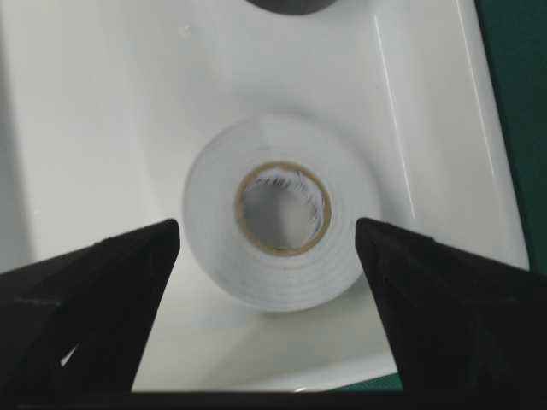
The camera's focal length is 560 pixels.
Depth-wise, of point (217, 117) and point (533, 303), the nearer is point (533, 303).
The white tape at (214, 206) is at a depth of 20.6 cm.
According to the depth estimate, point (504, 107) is 26.3 cm from the camera.
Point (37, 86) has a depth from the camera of 21.5 cm.
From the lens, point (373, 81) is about 25.0 cm away.
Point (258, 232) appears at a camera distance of 21.9 cm.
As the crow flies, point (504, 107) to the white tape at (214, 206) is 15.1 cm.
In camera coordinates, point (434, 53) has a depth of 23.1 cm.
